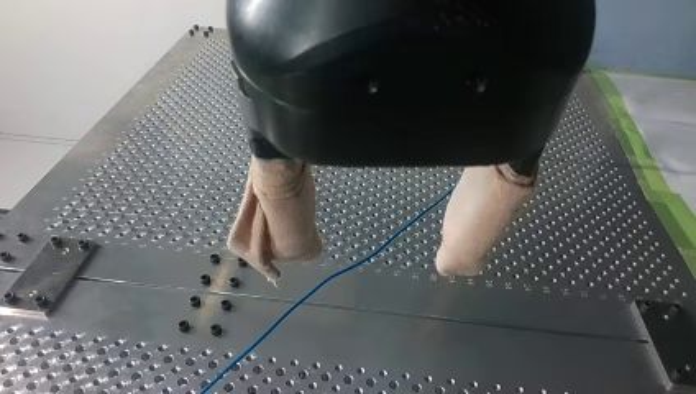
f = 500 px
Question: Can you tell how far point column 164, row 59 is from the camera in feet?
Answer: 3.0 feet, roughly.

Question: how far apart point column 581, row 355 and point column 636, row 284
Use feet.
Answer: Around 0.4 feet.

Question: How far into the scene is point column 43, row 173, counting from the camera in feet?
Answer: That's 5.6 feet.

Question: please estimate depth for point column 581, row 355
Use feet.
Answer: I'd say 1.6 feet.

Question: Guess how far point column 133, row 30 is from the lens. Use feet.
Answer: Point column 133, row 30 sits about 5.0 feet away.

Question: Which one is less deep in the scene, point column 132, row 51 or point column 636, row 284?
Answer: The nearer one is point column 636, row 284.

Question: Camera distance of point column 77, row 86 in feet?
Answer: It's about 5.5 feet away.

